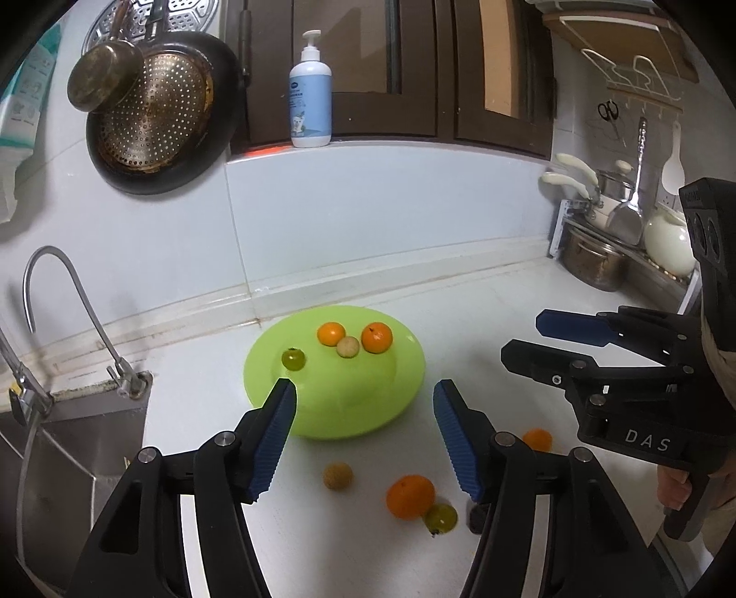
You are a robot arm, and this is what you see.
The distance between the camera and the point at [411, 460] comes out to 25 centimeters.
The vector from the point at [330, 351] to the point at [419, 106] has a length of 45 centimeters.
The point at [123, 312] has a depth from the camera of 33 centimeters.
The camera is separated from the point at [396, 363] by 34 centimeters.
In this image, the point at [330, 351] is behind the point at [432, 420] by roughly 8 centimeters.
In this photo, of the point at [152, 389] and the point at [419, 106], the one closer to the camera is the point at [152, 389].
